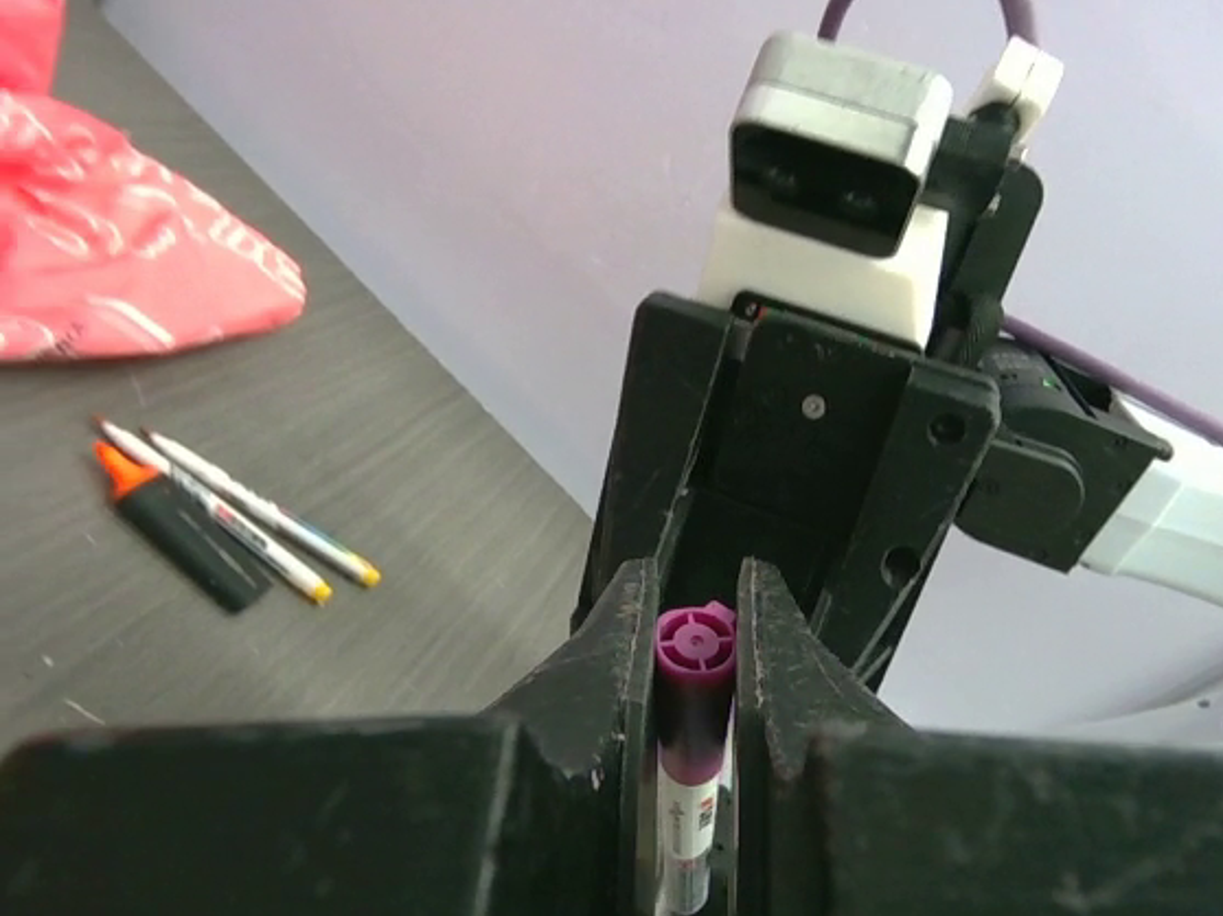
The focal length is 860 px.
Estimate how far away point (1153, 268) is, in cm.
58.1
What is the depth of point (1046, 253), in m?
0.590
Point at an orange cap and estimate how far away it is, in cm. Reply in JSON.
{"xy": [128, 476], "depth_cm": 38.5}
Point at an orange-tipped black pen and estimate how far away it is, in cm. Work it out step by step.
Position in the image: (158, 509)
Opposite edges: (98, 456), (257, 597)
Size in the image = √((257 - 98)² + (597 - 456)²) = 213 px
True size ≈ 9.4 cm
Distance from the camera = focal length × true size / size in the image = 860 × 9.4 / 213 = 38.0 cm
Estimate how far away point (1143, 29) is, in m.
0.539
